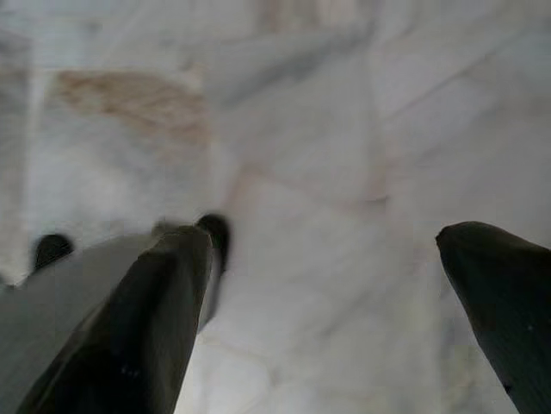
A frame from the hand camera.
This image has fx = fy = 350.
Of the spot at [133, 270] and the spot at [166, 50], which one is farther from the camera? Answer: spot at [166, 50]
Is the spot at [520, 39] farther from the camera than the spot at [181, 125]? (Y/N) Answer: Y
The spot at [238, 260] — depth in mm? A rough figure will do. Answer: 653
Find the distance between the spot at [16, 205] and the camera. In mm, please. A rough figure will do. Answer: 634
how far apart the spot at [238, 260] and the spot at [535, 321]
In mm, please. A rough figure will do. Answer: 606
Can you tell how far the spot at [535, 321] is from the camera in mm? A rough figure will do. Answer: 65
I need the actual distance from the spot at [181, 125] to the spot at [520, 39], not the on-screen one. In mm, please. A rough figure will do. Answer: 902
The spot at [16, 205] and the spot at [133, 270]: distance in mm? A rough figure will do. Answer: 712
